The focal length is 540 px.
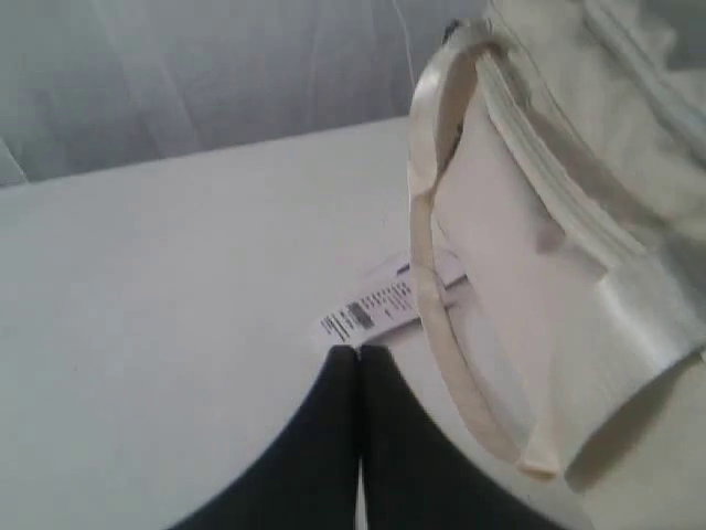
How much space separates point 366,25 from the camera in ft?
2.292

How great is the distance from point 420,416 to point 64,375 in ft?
1.199

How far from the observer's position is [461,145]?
1.053 ft

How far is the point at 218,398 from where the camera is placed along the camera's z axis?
13.41 inches

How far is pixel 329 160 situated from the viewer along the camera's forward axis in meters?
0.630

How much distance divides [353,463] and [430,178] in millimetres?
293

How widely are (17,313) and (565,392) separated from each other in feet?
1.432

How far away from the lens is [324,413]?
0.087 m

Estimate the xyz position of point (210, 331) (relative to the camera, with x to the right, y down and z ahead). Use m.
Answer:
(-0.103, 0.067, 0.397)

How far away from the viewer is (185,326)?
15.98 inches

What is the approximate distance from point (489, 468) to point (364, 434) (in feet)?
0.697

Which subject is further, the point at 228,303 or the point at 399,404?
the point at 228,303

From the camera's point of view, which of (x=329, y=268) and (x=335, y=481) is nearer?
(x=335, y=481)

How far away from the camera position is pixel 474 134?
304 millimetres

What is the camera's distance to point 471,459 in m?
0.279

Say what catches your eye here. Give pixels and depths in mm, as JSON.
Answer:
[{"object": "white barcode label", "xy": [382, 299], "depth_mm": 391}, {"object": "duffel bag", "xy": [575, 210], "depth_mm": 216}]

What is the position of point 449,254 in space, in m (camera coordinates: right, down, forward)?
(0.077, 0.011, 0.426)

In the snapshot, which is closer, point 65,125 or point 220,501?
point 220,501
